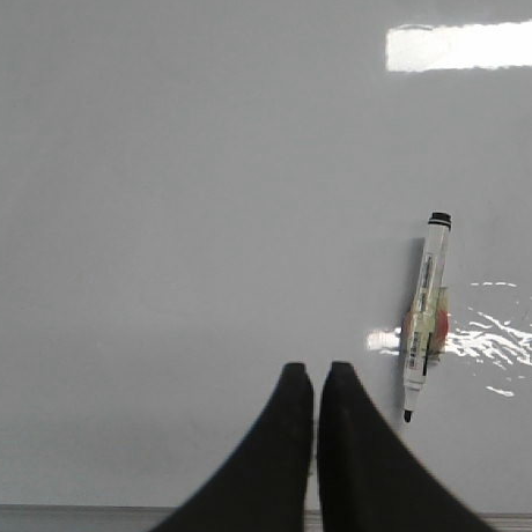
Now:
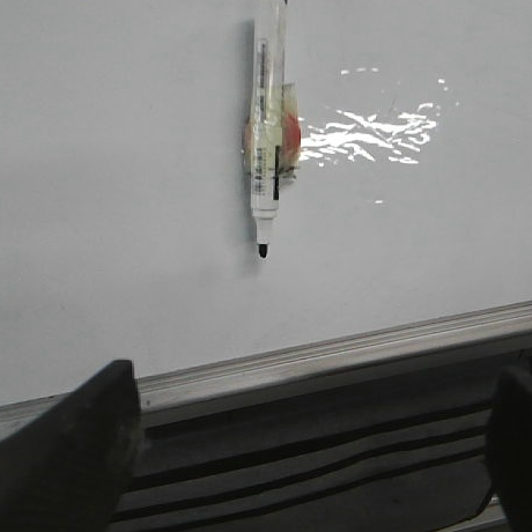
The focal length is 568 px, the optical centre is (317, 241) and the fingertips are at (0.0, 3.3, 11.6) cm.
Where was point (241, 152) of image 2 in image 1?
[400, 333]
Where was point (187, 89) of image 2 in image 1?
[368, 281]
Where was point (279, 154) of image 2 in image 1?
[430, 339]
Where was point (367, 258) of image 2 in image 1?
[493, 442]
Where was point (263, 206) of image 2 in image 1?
[413, 378]
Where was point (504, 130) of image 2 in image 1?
out of view
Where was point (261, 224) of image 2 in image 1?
[409, 393]
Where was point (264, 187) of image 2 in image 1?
[416, 363]
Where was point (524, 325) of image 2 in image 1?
out of view
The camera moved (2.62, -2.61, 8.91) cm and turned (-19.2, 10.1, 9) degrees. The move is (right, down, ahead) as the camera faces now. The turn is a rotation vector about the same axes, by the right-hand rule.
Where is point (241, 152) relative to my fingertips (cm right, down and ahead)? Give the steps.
In image 1: (400, 333)
Lens distortion: small
Corrected for the turn = (400, 333) rotated by (19.2, -10.1, -9) degrees = (297, 135)
Shift in x = 297 - 241 = 56 px
Pixels from centre = 297 - 317 = -20 px
Depth = (focal length · move right - pixels from centre · move ahead) / shift = (568 · 2.62 - (-20) · 8.91) / 56 = (1488.16 - (-178.2)) / 56 = 1666.36 / 56 = 29.8 cm
Right of the camera = (x - centre x) · depth / focal length = (241 - 317) · 29.8 / 568 = -4.0 cm
Down from the camera = (y - centre y) · depth / focal length = (152 - 241) · 29.8 / 568 = -4.7 cm
From the fingertips = (right, down, depth) - fingertips = (-4.0, -4.7, 29.8) - (0.0, 3.3, 11.6) = (-4.0, -8.0, 18.2) cm
If I closed now, would that point be between the fingertips? no
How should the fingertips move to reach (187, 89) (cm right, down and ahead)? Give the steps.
In image 1: (368, 281)
Lens distortion: small
Corrected for the turn = (368, 281) rotated by (19.2, -10.1, -9) degrees = (257, 87)
Shift in x = 257 - 187 = 70 px
Pixels from centre = 257 - 317 = -60 px
Depth = (focal length · move right - pixels from centre · move ahead) / shift = (568 · 2.62 - (-60) · 8.91) / 70 = (1488.16 - (-534.6)) / 70 = 2022.76 / 70 = 28.9 cm
Right of the camera = (x - centre x) · depth / focal length = (187 - 317) · 28.9 / 568 = -6.6 cm
Down from the camera = (y - centre y) · depth / focal length = (89 - 241) · 28.9 / 568 = -7.7 cm
From the fingertips = (right, down, depth) - fingertips = (-6.6, -7.7, 28.9) - (0.0, 3.3, 11.6) = (-6.6, -11.0, 17.3) cm
If I closed now, would that point be between the fingertips? no
